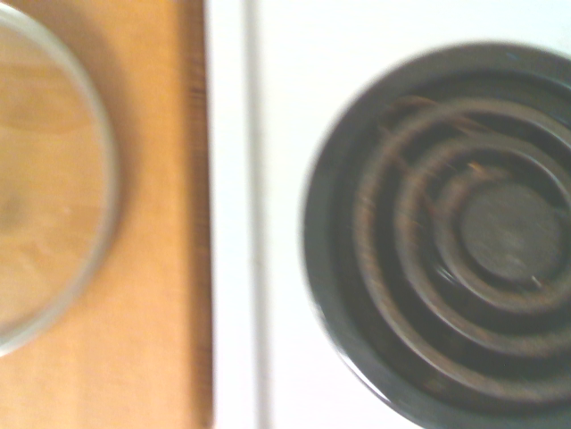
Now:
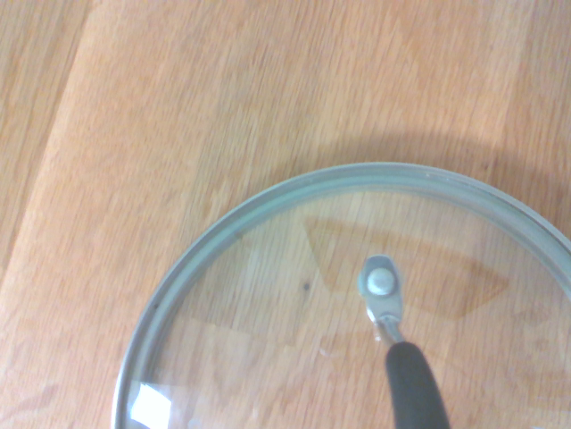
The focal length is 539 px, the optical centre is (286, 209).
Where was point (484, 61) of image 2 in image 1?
out of view
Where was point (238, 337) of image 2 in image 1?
out of view
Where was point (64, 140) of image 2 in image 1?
out of view
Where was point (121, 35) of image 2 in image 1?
out of view
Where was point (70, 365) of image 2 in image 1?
out of view
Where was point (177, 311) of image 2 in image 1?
out of view
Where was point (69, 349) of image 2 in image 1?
out of view
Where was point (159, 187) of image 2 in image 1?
out of view
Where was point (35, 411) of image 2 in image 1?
out of view
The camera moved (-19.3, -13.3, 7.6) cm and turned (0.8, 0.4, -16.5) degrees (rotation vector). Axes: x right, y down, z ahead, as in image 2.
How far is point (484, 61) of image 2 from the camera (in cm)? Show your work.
In image 1: out of view, so can't triangulate
Estimated depth ~ 20.2 cm
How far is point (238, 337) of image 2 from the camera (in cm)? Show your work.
In image 1: out of view, so can't triangulate
Estimated depth ~ 19.0 cm
